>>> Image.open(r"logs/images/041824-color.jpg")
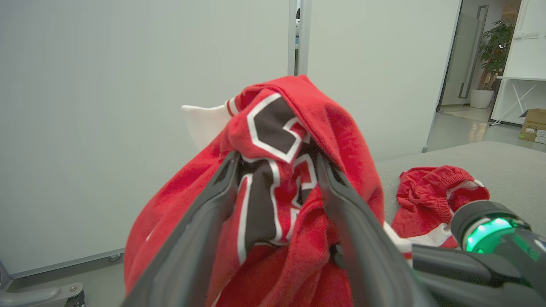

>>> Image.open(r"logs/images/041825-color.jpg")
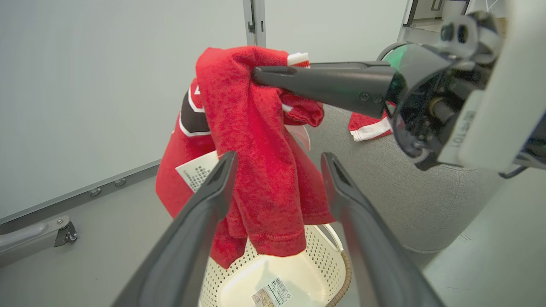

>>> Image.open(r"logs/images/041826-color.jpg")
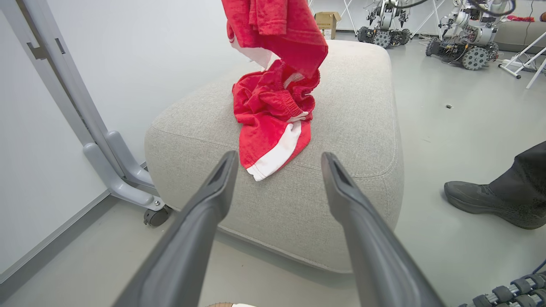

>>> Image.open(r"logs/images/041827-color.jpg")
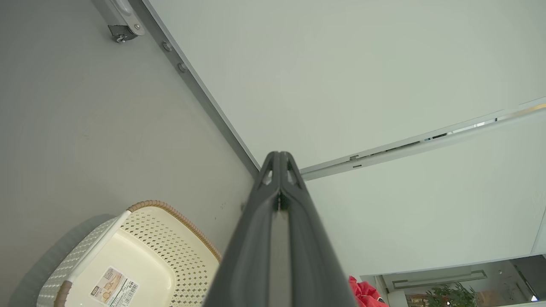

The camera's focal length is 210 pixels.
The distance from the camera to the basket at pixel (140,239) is 19.6 inches.
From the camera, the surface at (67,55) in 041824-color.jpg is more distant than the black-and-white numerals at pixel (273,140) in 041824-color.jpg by 16.6 inches.
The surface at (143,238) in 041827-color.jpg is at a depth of 19.6 inches.
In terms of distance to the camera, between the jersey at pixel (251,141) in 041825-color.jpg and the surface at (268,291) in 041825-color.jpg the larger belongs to the surface at (268,291) in 041825-color.jpg.
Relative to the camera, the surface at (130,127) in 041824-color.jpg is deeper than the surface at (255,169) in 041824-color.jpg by 21.6 inches.
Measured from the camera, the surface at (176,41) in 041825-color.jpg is 26.3 inches away.
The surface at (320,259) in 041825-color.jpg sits 21.1 inches from the camera.
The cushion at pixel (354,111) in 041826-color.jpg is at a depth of 17.3 inches.
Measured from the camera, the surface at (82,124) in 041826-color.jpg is 22.5 inches away.
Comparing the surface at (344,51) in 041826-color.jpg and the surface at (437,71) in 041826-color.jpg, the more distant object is the surface at (437,71) in 041826-color.jpg.
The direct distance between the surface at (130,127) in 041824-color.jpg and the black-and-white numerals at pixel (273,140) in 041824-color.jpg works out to 28.3 inches.
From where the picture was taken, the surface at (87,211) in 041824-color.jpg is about 26.4 inches away.
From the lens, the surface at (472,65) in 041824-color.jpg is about 141.0 inches away.
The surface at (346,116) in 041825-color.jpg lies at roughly 21.2 inches from the camera.
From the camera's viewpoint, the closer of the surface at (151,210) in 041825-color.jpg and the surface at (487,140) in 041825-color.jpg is the surface at (487,140) in 041825-color.jpg.
